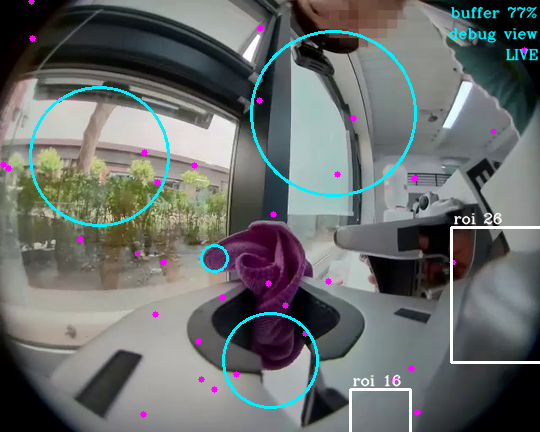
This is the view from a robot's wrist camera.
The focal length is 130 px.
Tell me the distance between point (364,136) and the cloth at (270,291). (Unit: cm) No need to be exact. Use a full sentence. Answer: In the real scene, point (364,136) and the cloth at (270,291) are separated by 331 cm, point to point.
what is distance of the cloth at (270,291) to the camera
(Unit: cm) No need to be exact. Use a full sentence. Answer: From where the picture was taken, the cloth at (270,291) is about 8 cm away.
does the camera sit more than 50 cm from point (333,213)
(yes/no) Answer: Yes.
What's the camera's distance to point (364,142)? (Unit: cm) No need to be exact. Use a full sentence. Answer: The z-distance from the camera to point (364,142) is 211 cm.
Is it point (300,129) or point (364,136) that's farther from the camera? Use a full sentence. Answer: Of point (300,129) and point (364,136), the one sitting further away is point (364,136).
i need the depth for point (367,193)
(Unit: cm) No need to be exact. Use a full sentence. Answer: Point (367,193) sits 212 cm from the camera.
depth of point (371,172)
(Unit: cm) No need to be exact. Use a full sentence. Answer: The distance between the lens and point (371,172) is 206 cm.
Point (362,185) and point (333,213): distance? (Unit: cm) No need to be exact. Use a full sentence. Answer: The 3D distance between point (362,185) and point (333,213) comes to 184 cm.
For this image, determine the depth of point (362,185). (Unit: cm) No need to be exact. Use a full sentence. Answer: The photo places point (362,185) at a depth of 218 cm.
